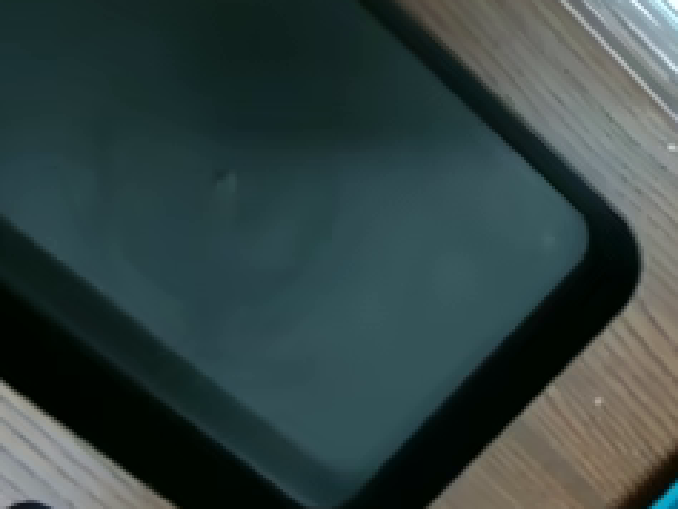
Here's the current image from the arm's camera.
**Report the depth value at the spot at x=287, y=361. (in centimetres) Leave out the unit.**
37.7

**what depth is the spot at x=256, y=404 at
(in centimetres) Leave out the unit.**
38.2

**How far is the spot at x=565, y=90 from me, looking through this camera? (in centimetres) Leave out the unit.**
34.5

**From where this photo was taken, how far away is the spot at x=310, y=112? (in centimetres) Leave out the unit.**
35.1

**Guess how far the spot at x=456, y=72 is from the lens. (in centimetres) Leave out the unit.**
34.5

**Could you estimate how far the spot at x=84, y=210 is from the camera? (in centimetres) Leave out the unit.**
36.4

**Could you estimate how far the spot at x=293, y=315 is from the camera? (in centimetres) Leave out the unit.**
37.2

